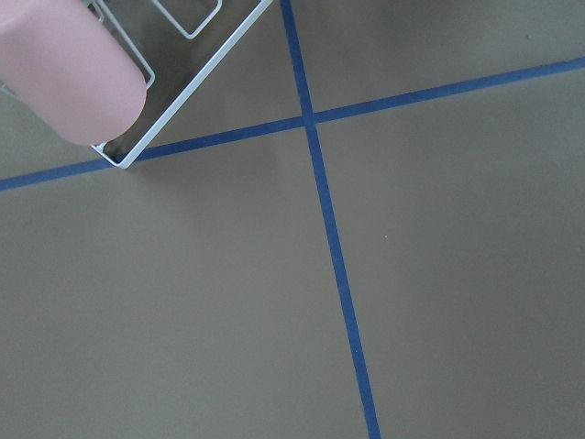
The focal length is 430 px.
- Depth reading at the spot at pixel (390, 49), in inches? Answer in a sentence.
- From the viewpoint of this photo, the spot at pixel (390, 49) is 15.1 in away.
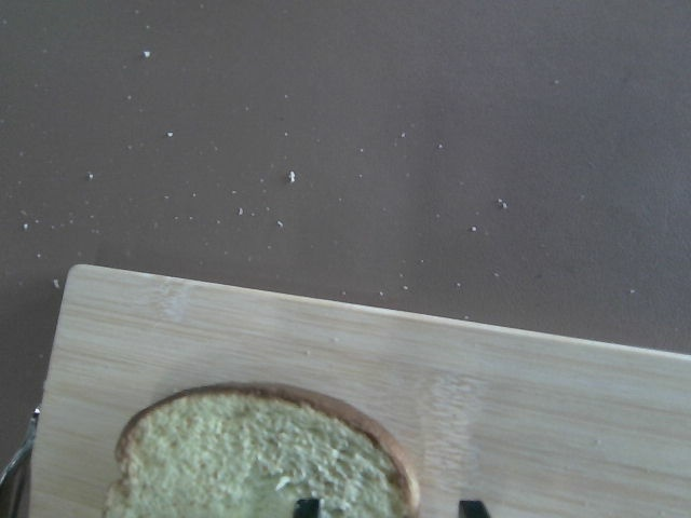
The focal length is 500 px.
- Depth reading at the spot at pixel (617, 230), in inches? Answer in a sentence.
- From the viewpoint of this photo, the spot at pixel (617, 230) is 7.0 in away.
